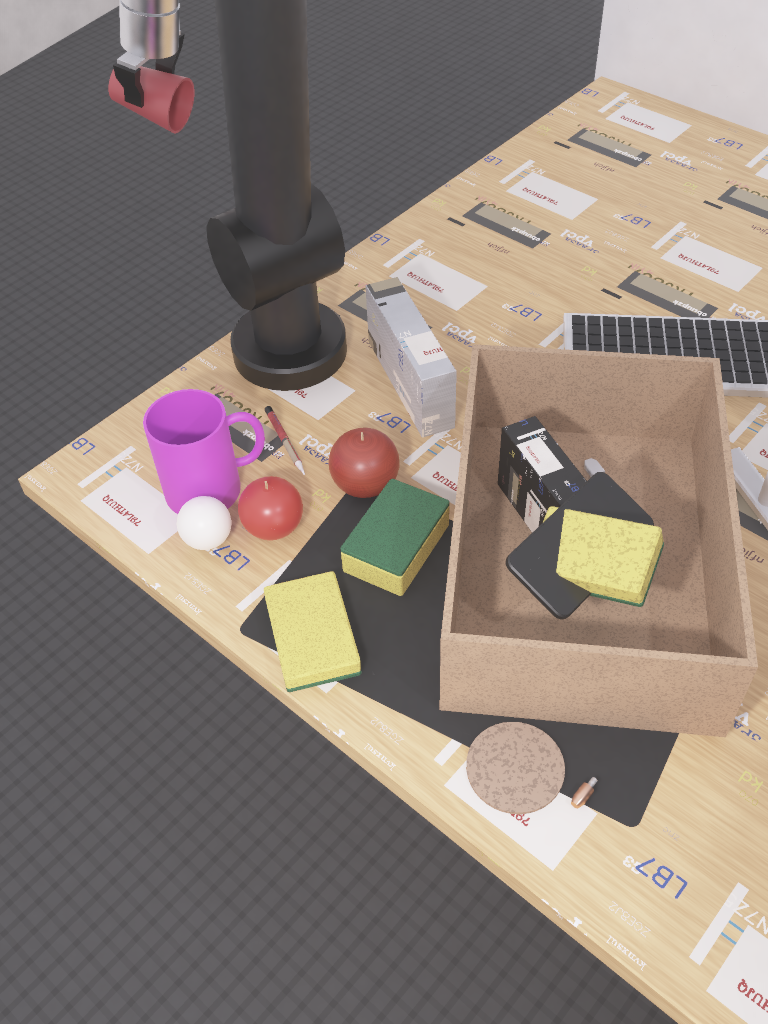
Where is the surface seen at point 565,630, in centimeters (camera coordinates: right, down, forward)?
(17.8, 11.6, 100.5)

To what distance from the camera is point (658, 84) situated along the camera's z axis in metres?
1.66

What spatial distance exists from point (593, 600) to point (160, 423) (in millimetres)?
490

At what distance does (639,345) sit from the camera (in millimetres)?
1251

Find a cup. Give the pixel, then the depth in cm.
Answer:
(160, 98), 124.2 cm

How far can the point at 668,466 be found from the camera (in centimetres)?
114.0

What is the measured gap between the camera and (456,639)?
0.86 m

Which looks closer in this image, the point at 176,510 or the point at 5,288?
the point at 176,510

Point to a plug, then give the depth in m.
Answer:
(583, 793), 0.885 m

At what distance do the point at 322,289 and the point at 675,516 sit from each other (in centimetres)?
56.9

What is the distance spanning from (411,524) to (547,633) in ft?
0.58

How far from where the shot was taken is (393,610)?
1.03m

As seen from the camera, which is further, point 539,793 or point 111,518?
point 111,518

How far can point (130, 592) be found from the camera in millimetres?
2209

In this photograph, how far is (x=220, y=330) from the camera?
2.77 m

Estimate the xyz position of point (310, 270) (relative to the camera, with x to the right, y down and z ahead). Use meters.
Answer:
(-0.082, -0.271, 1.148)

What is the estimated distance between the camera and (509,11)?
3.94 m

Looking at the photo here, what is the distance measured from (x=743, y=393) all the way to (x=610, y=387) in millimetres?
196

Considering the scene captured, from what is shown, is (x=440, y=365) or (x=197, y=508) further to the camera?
(x=440, y=365)
